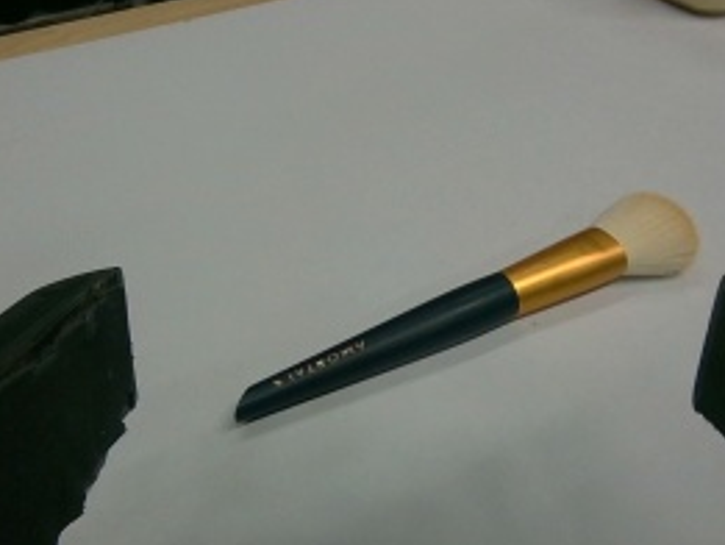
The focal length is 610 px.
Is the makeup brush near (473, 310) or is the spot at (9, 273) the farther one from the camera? the spot at (9, 273)
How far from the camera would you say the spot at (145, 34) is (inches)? 15.4 inches
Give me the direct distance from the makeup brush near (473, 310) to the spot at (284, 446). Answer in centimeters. 7.4 centimeters
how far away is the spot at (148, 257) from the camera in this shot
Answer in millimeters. 241 millimeters
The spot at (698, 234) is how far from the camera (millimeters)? 245 millimeters
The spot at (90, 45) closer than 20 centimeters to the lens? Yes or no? no
